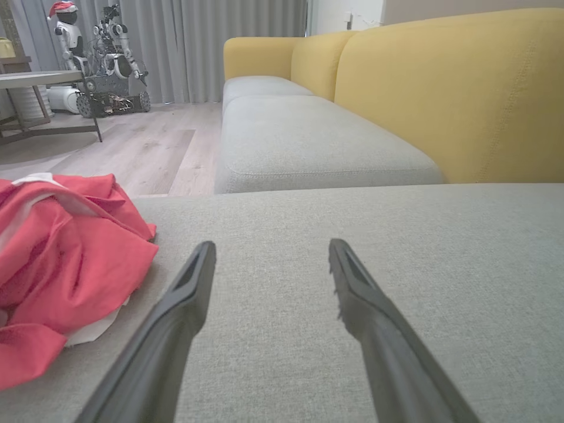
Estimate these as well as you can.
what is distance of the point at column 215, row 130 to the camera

About 2382 mm

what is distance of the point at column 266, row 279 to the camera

About 278 mm

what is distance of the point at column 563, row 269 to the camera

About 296 mm

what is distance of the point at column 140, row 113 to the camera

About 2978 mm

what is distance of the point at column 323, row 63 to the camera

About 1770 mm

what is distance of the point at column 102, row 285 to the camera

About 213 mm

